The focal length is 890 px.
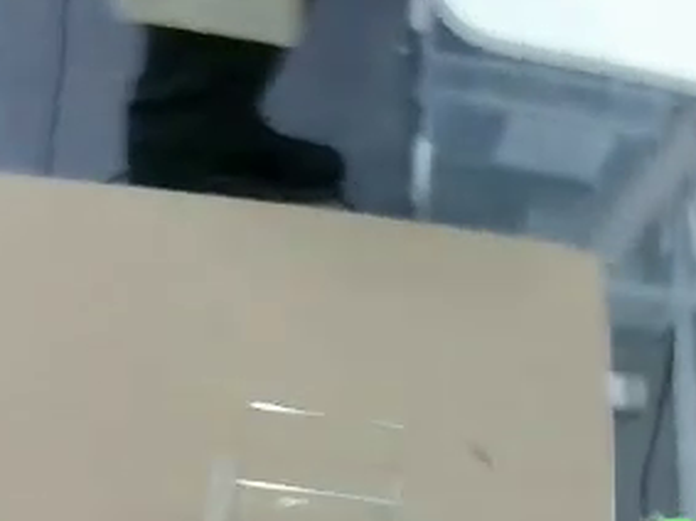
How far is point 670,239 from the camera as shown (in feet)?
6.247

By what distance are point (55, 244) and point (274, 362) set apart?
15.3 centimetres

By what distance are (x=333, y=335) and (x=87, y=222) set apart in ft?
0.549

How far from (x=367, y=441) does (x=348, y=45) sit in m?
1.580

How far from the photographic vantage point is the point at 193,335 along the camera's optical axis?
506mm

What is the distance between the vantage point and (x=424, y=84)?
190.0cm

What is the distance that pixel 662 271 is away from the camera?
6.073ft

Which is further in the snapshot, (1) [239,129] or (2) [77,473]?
(1) [239,129]

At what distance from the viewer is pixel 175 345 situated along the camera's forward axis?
0.500m

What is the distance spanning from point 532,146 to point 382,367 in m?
1.421

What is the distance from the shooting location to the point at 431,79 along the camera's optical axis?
1905mm

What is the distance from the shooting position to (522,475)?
48.9cm

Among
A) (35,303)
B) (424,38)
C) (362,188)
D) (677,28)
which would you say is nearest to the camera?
(35,303)

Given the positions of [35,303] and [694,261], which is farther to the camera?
[694,261]

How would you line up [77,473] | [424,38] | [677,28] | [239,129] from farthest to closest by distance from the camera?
[424,38], [239,129], [677,28], [77,473]

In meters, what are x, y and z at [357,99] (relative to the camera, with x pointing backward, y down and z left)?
(-1.867, -0.341, -0.018)

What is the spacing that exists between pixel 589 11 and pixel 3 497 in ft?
1.871

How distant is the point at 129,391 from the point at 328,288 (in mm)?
136

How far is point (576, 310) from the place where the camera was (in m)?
0.560

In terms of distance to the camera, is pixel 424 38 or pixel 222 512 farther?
pixel 424 38

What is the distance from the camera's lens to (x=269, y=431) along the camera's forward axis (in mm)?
481

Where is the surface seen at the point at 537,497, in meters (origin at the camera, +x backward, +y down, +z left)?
(-0.483, 0.133, -0.107)

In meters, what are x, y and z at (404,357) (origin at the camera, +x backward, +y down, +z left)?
(-0.521, 0.057, -0.033)
